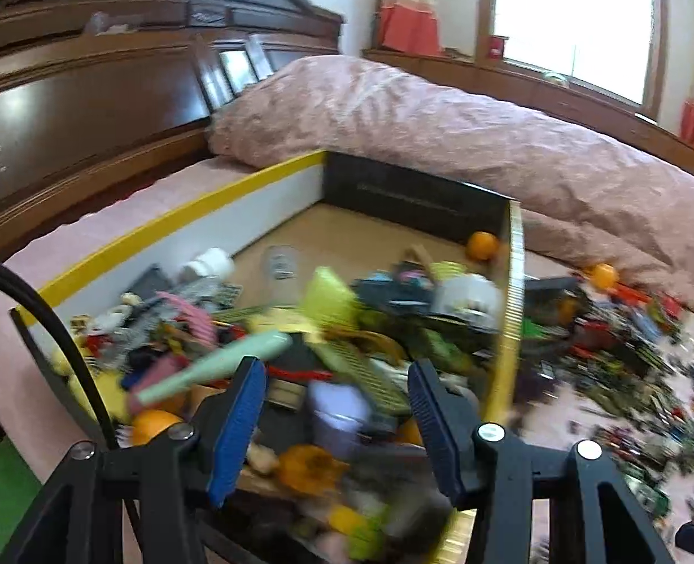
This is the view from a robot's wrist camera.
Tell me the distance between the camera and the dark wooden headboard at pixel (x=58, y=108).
Approximately 41.3 centimetres
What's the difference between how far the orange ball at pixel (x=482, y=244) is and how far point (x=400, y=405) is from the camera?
Approximately 29.2 centimetres
